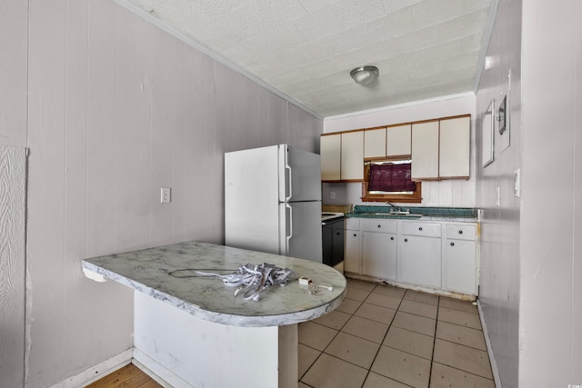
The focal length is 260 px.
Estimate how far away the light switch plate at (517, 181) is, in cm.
114.7
